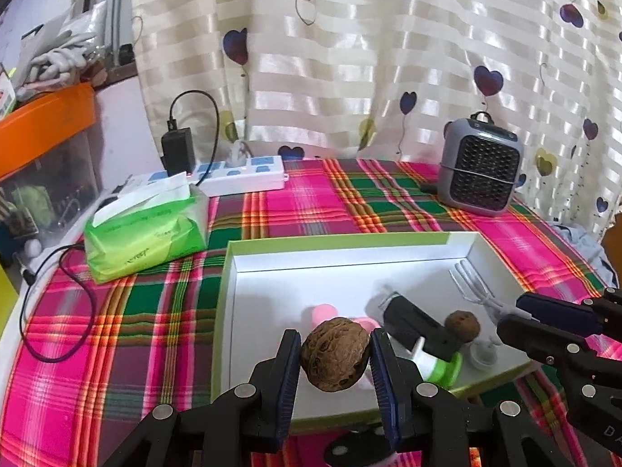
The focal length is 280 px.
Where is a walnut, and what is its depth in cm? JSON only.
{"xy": [335, 353], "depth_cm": 10.3}
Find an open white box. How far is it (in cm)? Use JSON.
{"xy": [289, 275], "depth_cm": 24.0}
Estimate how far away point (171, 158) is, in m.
0.319
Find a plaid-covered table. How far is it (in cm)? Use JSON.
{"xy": [131, 321], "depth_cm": 18.6}
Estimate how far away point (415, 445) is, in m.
0.064
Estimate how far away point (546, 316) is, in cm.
12.8
